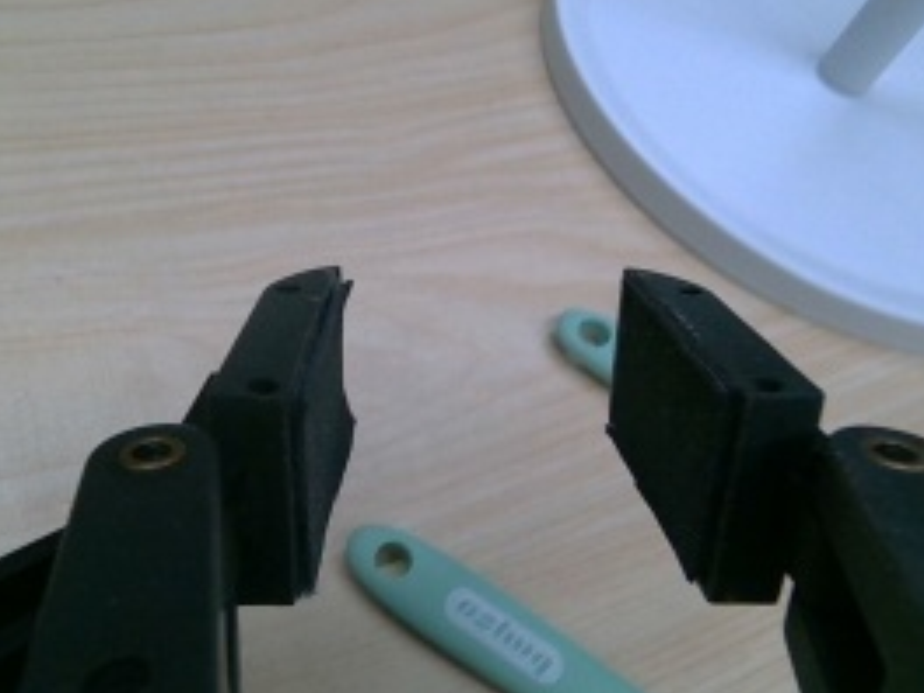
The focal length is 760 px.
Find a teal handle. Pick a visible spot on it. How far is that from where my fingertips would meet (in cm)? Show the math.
Where the fingertips would meet: at (501, 346), depth ~ 11.2 cm
Teal handle: at (435, 596), depth ~ 14.2 cm
Ahead = object depth - fingertip depth = 14.2 - 11.2 = 3.0 cm
Right of the fingertips ~ -1.0 cm
Down from the fingertips ~ 4.7 cm
Straight-line distance = sqrt(ahead**2 + right**2 + down**2) = sqrt(3.0**2 + (-1.0)**2 + 4.7**2) = 5.7 cm
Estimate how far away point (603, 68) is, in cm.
23.2
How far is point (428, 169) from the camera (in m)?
0.209
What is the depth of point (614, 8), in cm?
25.1
